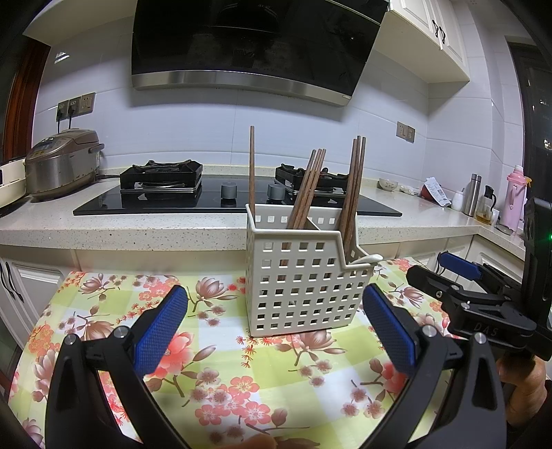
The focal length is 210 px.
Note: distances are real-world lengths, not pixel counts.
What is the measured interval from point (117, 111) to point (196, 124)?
1.276ft

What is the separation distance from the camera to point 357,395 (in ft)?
0.524

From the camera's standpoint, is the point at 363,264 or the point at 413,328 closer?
the point at 413,328

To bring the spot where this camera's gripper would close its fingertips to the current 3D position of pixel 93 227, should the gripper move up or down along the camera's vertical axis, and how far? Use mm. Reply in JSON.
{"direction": "up", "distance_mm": 35}

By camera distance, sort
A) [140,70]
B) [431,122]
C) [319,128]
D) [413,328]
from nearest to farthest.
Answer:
1. [413,328]
2. [140,70]
3. [319,128]
4. [431,122]

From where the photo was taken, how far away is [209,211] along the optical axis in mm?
377

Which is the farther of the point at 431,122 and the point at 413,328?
the point at 431,122

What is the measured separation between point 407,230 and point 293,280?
0.365m

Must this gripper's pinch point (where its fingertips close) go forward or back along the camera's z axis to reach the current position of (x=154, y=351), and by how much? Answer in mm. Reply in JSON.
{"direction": "back", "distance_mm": 61}

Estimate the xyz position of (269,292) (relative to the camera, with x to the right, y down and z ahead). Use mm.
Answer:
(-6, 66, 211)

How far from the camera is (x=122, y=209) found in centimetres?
32.7

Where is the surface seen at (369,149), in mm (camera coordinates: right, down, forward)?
(499, -416, 995)

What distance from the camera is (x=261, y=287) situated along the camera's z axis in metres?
0.207

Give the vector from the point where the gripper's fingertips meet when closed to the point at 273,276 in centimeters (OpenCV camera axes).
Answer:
(-0.2, 1.3, 7.4)

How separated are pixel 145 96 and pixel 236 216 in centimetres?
75.5

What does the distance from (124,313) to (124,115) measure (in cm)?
83.7

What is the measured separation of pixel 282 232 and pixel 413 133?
4.417 ft

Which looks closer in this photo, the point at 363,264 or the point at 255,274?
the point at 255,274

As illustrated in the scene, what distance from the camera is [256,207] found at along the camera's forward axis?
0.845 ft

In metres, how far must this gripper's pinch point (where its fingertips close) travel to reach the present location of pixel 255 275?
0.073

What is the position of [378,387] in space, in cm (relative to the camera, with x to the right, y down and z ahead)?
(11.6, 17.9, 16.7)

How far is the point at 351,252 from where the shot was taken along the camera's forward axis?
0.899ft

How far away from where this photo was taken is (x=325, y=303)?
23.5cm

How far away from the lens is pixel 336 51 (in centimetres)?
58.4

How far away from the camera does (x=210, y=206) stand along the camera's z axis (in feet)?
1.273

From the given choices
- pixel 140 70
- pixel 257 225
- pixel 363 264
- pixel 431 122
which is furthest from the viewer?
pixel 431 122

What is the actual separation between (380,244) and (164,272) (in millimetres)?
449
